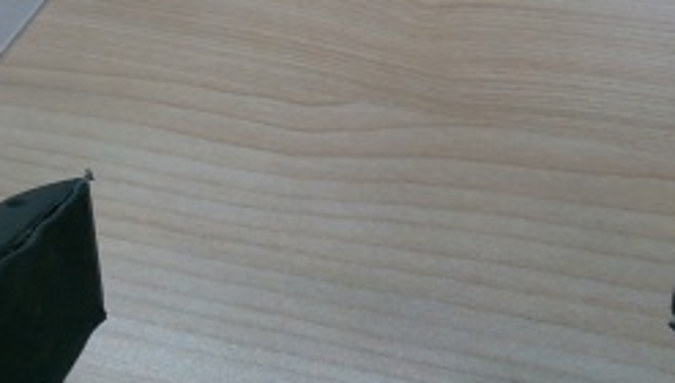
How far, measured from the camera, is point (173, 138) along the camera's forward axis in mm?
173

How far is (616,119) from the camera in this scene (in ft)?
0.564

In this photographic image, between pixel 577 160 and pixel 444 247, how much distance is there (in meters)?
0.048

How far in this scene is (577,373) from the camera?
135mm

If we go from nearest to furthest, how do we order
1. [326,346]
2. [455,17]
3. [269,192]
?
1. [326,346]
2. [269,192]
3. [455,17]

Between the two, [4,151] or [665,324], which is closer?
[665,324]

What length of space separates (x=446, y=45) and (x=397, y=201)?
0.202ft

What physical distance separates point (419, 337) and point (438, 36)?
10.0 centimetres

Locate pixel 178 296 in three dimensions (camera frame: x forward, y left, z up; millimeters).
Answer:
(147, 39, -26)

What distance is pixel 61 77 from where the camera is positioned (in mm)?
188

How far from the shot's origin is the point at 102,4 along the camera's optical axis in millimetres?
207

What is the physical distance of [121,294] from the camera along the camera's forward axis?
147 millimetres

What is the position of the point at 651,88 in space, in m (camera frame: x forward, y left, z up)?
(0.178, -0.095, 0.031)

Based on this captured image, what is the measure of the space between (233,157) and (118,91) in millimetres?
47

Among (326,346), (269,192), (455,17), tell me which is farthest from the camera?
(455,17)

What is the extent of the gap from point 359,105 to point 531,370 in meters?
0.086

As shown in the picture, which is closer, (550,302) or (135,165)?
(550,302)

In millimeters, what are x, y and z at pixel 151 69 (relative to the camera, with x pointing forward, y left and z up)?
(188, 60, 39)

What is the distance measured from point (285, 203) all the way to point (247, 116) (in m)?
0.033

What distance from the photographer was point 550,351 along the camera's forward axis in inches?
5.41

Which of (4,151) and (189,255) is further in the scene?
(4,151)

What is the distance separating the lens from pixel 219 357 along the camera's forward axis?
13.9 cm

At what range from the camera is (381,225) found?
156mm
